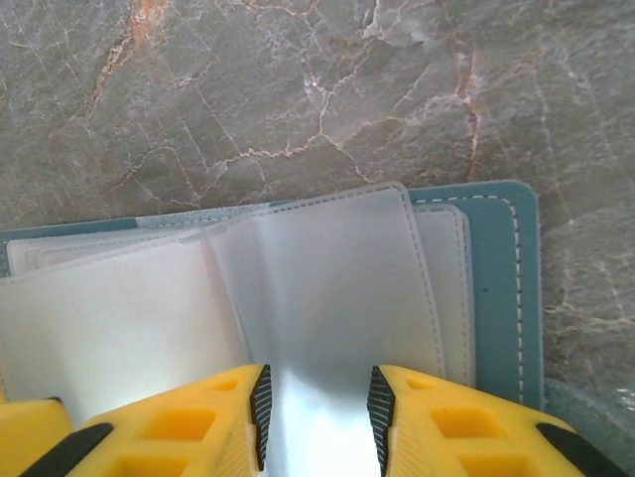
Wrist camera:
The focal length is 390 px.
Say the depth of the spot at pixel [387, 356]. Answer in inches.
Around 3.5 inches.
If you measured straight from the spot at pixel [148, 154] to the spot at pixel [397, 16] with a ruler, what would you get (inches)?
3.0 inches
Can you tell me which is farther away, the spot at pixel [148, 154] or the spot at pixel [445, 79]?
It would be the spot at pixel [148, 154].
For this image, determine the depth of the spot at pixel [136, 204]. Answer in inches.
4.5 inches.
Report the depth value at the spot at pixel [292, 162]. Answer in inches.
Maybe 3.7 inches.
